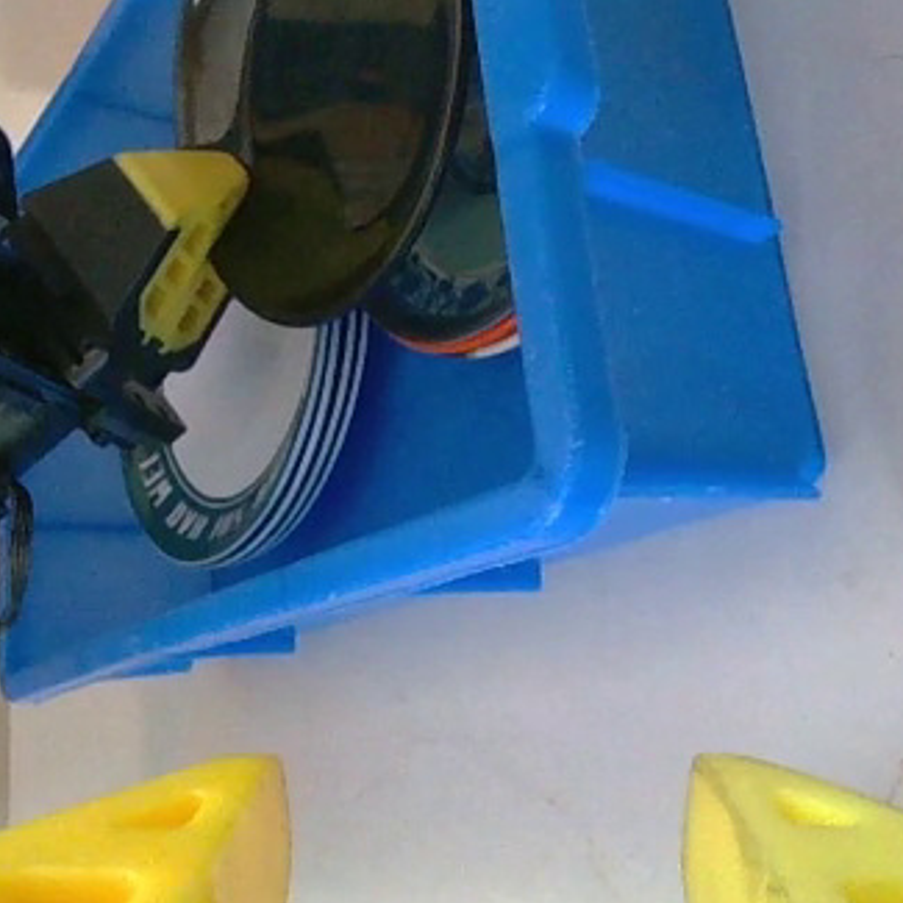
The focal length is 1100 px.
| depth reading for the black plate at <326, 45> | 0.324 m |
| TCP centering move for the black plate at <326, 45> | 0.047 m to the left, 0.026 m up |
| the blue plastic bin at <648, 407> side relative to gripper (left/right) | right |
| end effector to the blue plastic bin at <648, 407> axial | 0.124 m |
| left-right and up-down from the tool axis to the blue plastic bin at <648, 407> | 0.032 m to the right, 0.022 m down |
